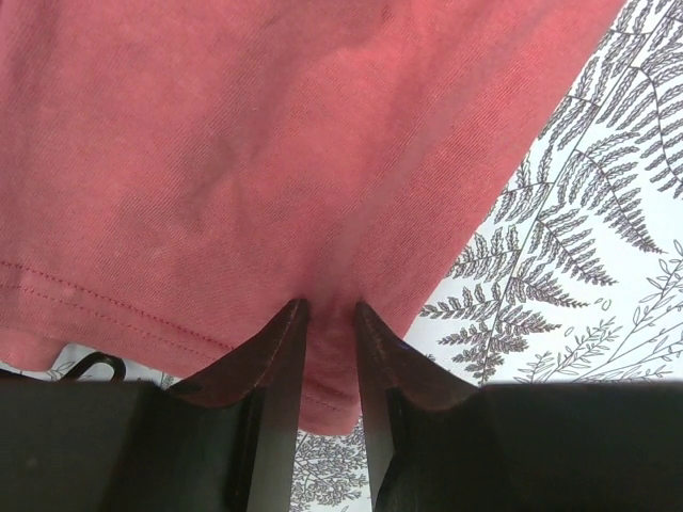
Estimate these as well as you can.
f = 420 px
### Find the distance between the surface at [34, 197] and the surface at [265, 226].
6.6 centimetres

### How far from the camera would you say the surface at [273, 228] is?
13.1 centimetres

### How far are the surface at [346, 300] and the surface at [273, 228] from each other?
3.5 centimetres

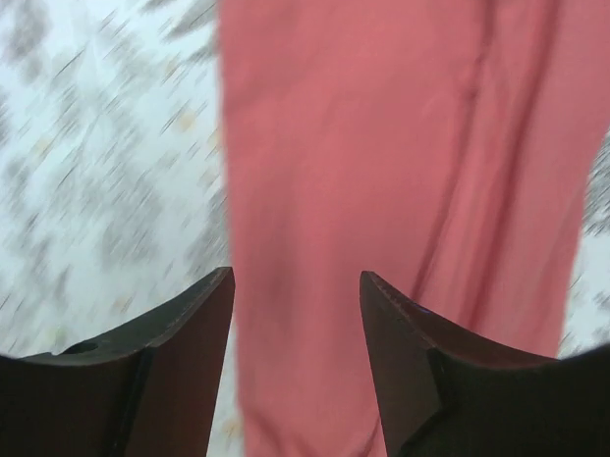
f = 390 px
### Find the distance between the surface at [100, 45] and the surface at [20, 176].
10.5 centimetres

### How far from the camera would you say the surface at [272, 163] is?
24.4 centimetres

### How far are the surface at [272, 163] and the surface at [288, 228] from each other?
4.4 centimetres

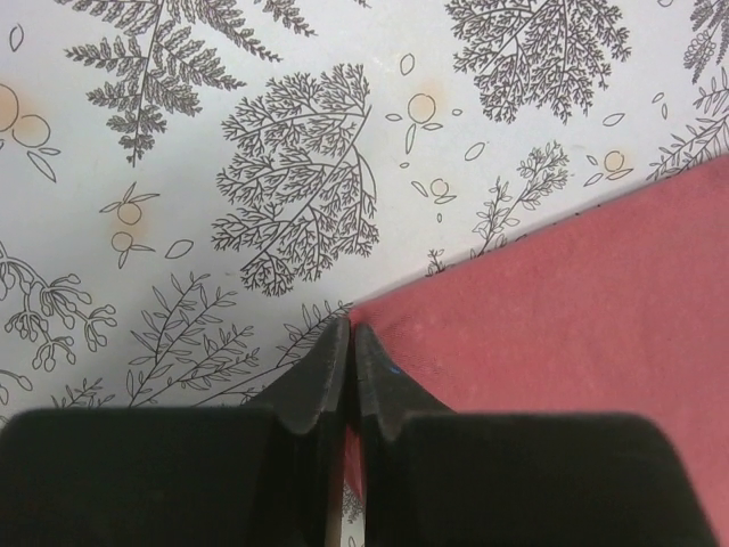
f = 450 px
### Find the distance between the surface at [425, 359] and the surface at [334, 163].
7.3 centimetres

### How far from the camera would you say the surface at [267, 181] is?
13.8 centimetres

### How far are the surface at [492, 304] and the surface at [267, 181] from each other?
8.7 centimetres

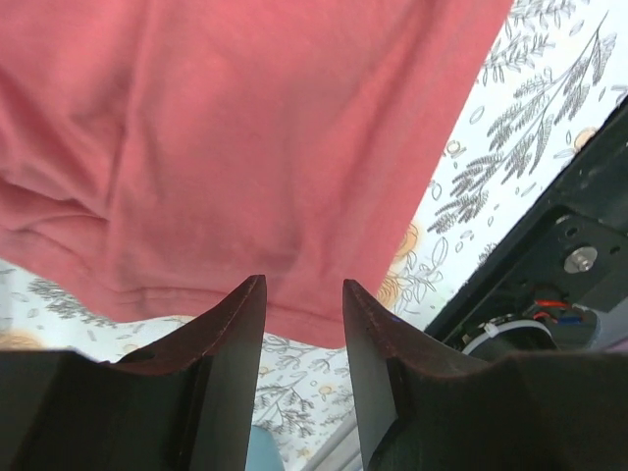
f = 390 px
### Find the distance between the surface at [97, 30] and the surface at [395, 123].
11.4 centimetres

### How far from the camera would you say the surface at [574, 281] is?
24.3 centimetres

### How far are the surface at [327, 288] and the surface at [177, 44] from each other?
13.3 centimetres

